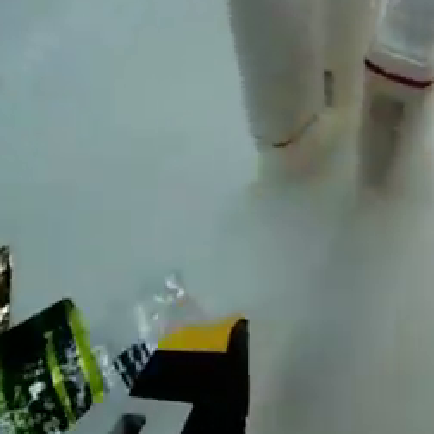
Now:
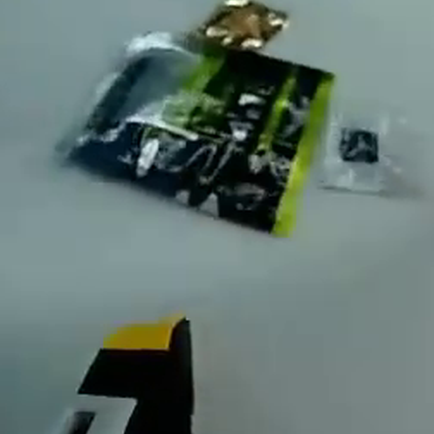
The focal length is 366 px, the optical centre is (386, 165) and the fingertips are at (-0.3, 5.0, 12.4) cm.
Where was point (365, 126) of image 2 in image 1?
[128, 341]
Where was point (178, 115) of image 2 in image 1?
out of view
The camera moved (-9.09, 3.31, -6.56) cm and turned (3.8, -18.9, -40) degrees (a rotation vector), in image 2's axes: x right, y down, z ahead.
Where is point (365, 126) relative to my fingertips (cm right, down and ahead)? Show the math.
In image 1: (128, 341)
Lens distortion: too large to triangulate
Estimated depth: about 22.7 cm
Right of the camera = (x - centre x) * depth / focal length = (365 - 386) * 22.7 / 366 = -1.3 cm
Down from the camera = (y - centre y) * depth / focal length = (126 - 165) * 22.7 / 366 = -2.4 cm
From the fingertips = (right, down, depth) - fingertips = (-1.3, -2.4, 22.7) - (-0.3, 5.0, 12.4) = (-1.0, -7.4, 10.3) cm
Between the fingers? no
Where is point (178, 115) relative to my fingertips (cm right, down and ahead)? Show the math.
In image 1: out of view, so can't triangulate
Estimated depth: about 19.2 cm
Right of the camera: about -12.4 cm
Down from the camera: about -2.9 cm
From the fingertips = (right, down, depth) - fingertips = (-12.4, -2.9, 19.2) - (-0.3, 5.0, 12.4) = (-12.1, -7.9, 6.8) cm
Between the fingers? no
